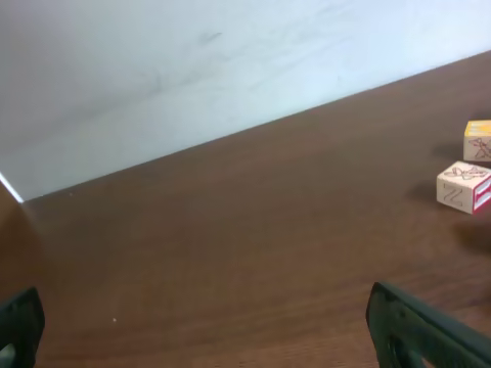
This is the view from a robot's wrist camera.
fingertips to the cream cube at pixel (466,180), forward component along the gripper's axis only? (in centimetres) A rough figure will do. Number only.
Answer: 18
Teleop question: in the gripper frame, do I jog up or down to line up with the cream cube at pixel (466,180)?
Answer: down
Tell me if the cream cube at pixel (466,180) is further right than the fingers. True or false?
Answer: true
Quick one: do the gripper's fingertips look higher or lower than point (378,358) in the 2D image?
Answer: higher
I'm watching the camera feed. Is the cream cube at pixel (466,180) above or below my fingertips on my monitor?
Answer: above
